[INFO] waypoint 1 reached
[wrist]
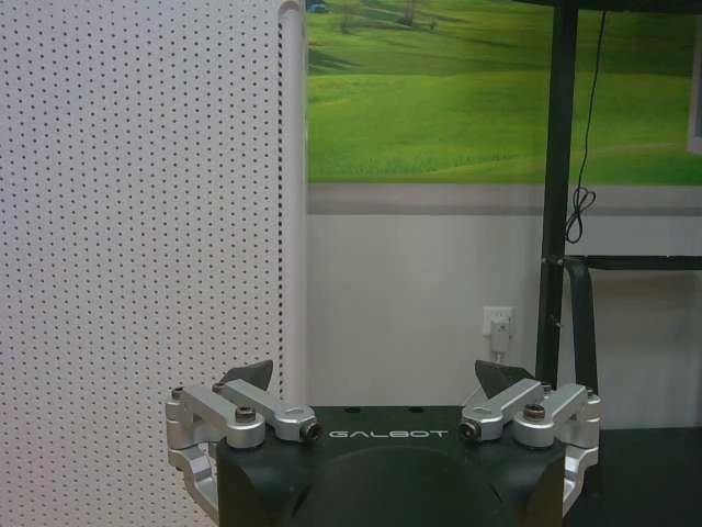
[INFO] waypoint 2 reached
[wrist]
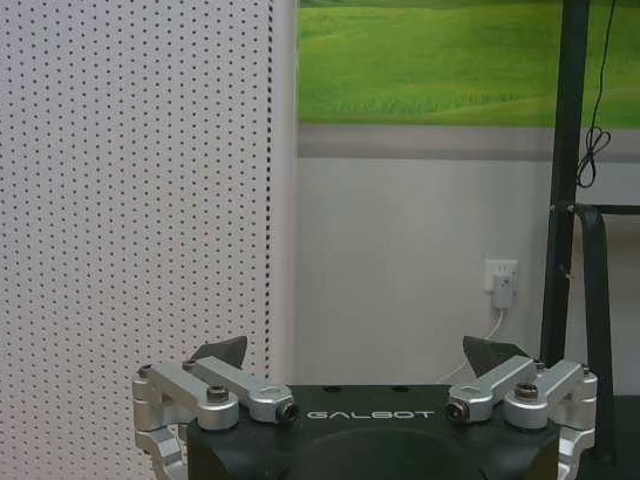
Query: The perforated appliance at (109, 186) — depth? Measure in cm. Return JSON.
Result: {"estimate_cm": 65.0}
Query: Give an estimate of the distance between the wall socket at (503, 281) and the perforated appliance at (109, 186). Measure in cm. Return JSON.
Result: {"estimate_cm": 92.6}
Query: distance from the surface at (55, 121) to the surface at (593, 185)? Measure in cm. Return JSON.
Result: {"estimate_cm": 117.6}
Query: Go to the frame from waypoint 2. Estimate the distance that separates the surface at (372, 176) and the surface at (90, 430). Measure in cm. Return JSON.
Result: {"estimate_cm": 79.9}
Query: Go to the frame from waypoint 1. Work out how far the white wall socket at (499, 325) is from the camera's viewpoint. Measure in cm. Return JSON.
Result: {"estimate_cm": 118.9}
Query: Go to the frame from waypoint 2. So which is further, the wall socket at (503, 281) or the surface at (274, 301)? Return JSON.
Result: {"estimate": "wall socket at (503, 281)"}
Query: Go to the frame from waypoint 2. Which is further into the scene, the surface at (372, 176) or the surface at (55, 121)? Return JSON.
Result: {"estimate": "surface at (372, 176)"}
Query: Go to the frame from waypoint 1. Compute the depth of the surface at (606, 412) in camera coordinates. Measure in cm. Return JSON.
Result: {"estimate_cm": 124.1}
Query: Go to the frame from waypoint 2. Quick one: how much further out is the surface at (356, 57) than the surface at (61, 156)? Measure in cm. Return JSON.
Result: {"estimate_cm": 48.4}
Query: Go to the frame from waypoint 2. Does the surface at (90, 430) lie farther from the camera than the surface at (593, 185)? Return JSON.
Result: {"estimate": false}
